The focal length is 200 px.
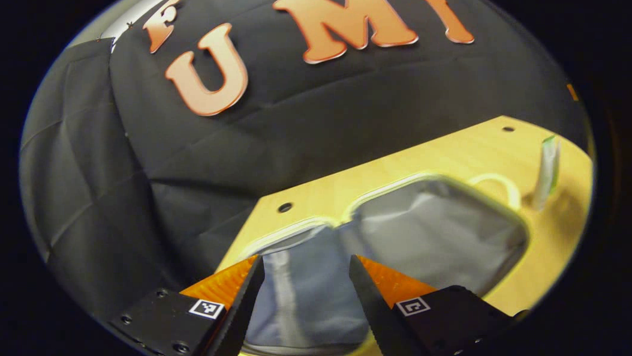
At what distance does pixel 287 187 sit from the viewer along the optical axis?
28.58 inches

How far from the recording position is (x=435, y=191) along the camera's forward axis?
343 mm

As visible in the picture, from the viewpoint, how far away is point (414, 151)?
600 millimetres

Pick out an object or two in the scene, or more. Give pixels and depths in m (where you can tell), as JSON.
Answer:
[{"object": "counter", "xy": [461, 153], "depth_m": 0.465}, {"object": "open suitcase", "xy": [437, 232]}]

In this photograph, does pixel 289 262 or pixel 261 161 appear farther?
pixel 261 161

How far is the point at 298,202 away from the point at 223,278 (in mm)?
503

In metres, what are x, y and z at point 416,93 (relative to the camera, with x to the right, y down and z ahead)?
(0.327, -0.301, 0.500)

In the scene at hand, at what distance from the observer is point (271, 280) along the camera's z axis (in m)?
0.285

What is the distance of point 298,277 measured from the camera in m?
0.278

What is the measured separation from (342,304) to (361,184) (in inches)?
16.30

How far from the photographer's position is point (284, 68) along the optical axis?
464 millimetres

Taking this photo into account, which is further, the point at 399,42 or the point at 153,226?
the point at 153,226

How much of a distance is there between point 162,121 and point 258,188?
496 millimetres

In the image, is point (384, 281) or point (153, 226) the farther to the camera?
point (153, 226)

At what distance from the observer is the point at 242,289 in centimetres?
9.4

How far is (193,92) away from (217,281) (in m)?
0.644

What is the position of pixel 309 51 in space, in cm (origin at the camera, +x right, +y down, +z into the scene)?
(-1.3, -40.5, 43.5)

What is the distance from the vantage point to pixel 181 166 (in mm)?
611
